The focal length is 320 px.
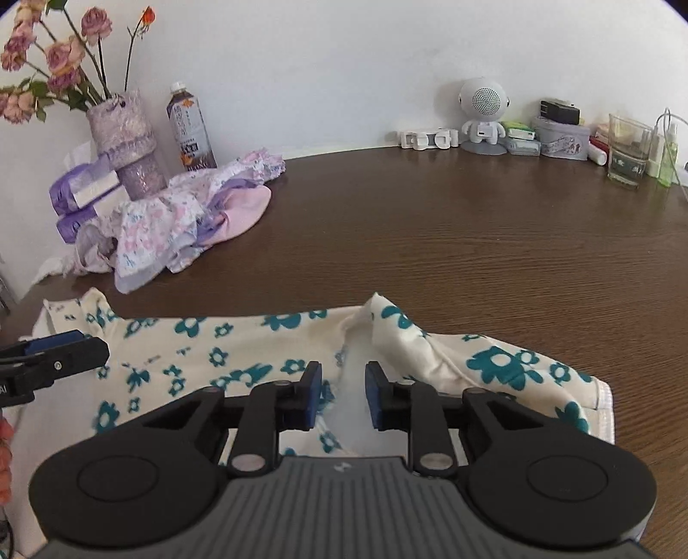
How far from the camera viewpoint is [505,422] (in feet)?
0.24

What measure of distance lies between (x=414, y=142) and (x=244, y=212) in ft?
1.06

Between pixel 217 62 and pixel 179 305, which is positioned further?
pixel 217 62

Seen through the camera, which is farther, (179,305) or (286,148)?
(286,148)

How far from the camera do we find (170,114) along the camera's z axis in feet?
1.54

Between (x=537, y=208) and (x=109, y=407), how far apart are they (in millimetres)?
456

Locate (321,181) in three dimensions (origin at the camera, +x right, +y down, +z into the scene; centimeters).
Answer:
(-3.2, -15.7, 44.7)

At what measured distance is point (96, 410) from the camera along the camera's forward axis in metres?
0.18

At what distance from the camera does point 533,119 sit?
45.7 centimetres

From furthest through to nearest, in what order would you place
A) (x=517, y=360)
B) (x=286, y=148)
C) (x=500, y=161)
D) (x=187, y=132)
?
(x=286, y=148) → (x=187, y=132) → (x=500, y=161) → (x=517, y=360)

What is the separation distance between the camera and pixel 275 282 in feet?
0.90

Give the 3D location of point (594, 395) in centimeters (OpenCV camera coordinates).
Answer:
(13.6, 5.8, 12.8)

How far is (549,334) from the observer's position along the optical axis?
7.31 inches

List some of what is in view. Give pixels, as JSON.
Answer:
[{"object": "glass", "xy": [628, 150]}]

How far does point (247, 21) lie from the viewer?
41.0 centimetres

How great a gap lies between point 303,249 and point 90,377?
9.27 inches

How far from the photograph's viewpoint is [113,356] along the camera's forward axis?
0.22m

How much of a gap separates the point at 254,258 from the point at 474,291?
20.6 centimetres
